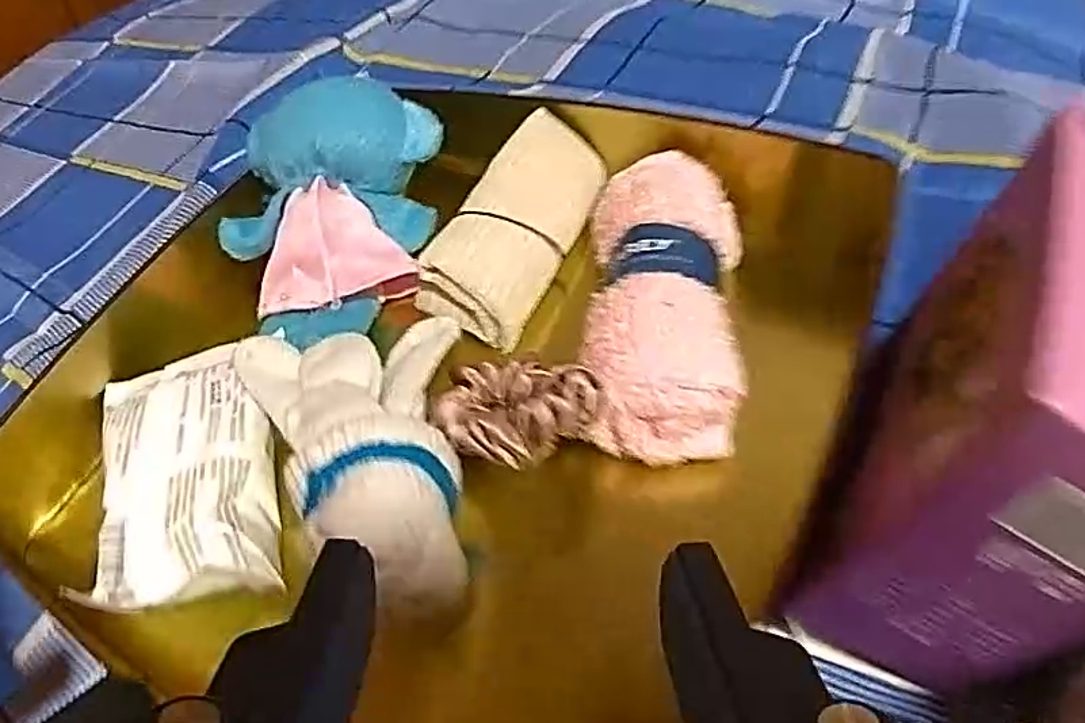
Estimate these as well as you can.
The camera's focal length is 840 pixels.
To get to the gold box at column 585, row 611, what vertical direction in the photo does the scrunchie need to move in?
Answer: down
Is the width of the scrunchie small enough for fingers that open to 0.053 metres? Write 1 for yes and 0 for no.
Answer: 1
